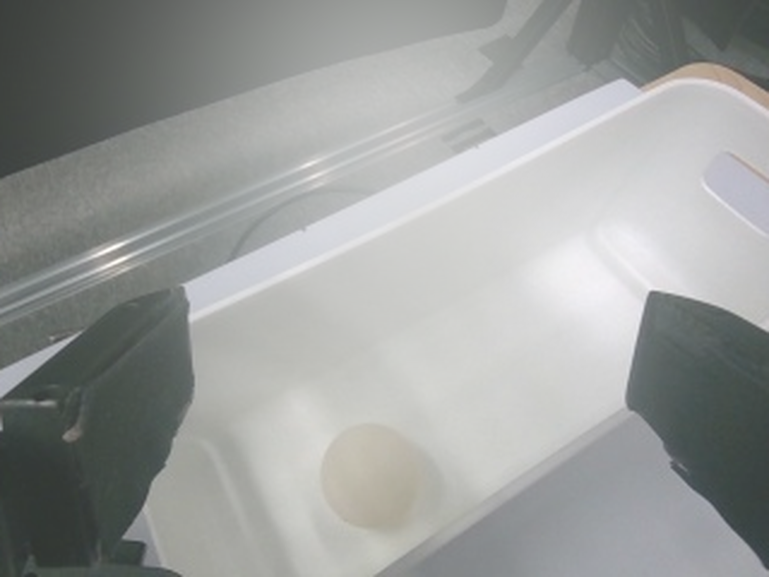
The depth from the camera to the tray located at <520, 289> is 27.5 centimeters.
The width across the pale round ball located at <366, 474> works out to 4.2 centimeters.
